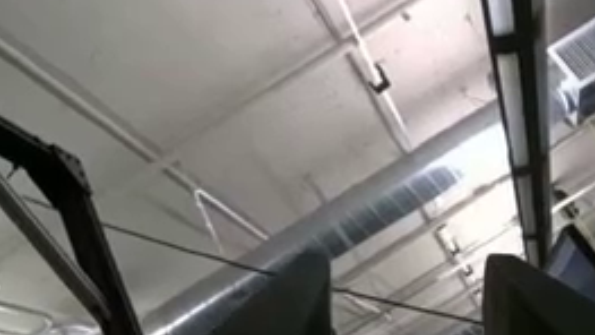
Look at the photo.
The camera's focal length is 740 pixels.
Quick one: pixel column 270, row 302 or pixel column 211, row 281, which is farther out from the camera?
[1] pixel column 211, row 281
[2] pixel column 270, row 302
1
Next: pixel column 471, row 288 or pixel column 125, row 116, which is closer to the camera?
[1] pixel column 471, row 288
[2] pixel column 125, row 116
2
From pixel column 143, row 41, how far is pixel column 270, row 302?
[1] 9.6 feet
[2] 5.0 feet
1
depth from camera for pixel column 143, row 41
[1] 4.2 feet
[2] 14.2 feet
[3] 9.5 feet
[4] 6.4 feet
3
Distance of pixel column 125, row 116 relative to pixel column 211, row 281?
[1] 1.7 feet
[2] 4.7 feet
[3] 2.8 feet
2
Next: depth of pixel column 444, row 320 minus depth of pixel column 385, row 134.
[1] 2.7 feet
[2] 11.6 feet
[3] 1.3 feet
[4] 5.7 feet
4
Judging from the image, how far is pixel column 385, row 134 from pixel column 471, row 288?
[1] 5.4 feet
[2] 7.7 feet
2
